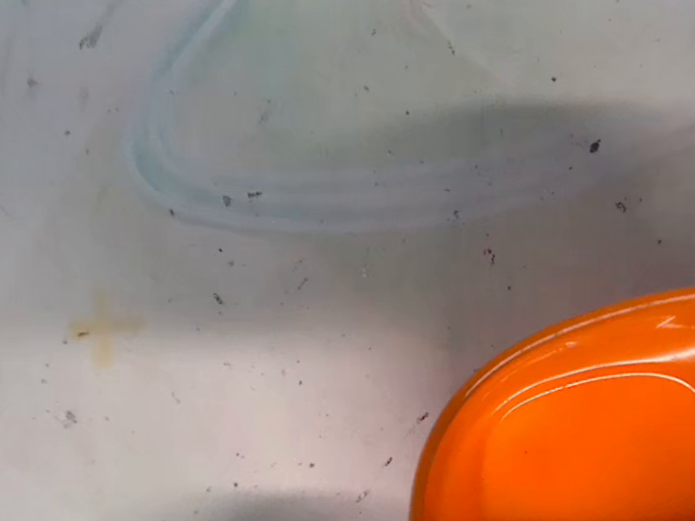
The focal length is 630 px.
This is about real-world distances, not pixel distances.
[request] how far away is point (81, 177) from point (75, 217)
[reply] roughly 1.2 cm
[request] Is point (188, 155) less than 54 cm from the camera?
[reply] yep
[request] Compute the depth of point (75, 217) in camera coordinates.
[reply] roughly 22.2 cm
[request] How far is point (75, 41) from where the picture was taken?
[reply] roughly 22.9 cm
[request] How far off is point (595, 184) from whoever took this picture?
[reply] roughly 19.3 cm
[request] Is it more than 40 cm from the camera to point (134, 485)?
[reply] nope
